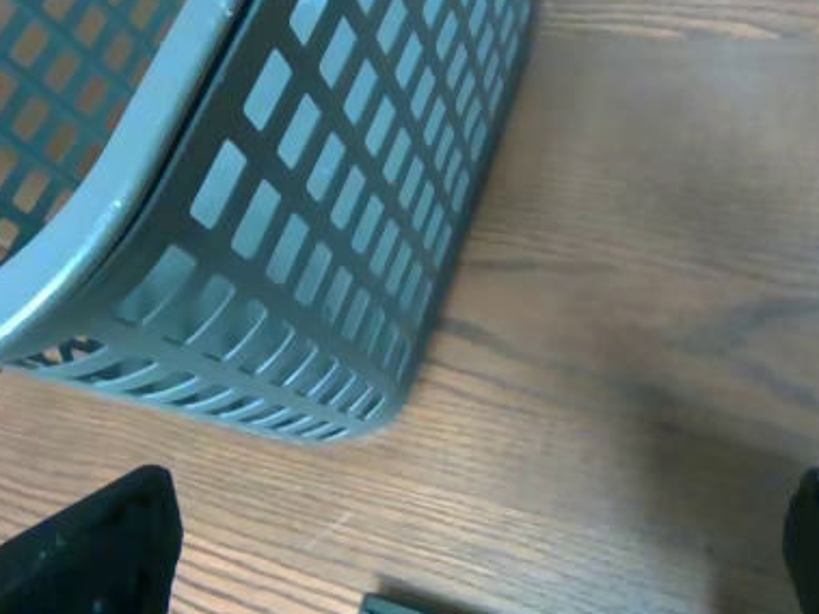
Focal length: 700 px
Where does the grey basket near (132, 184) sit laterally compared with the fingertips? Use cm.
7.8 cm to the left.
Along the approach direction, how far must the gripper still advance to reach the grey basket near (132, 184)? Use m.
0.080 m.
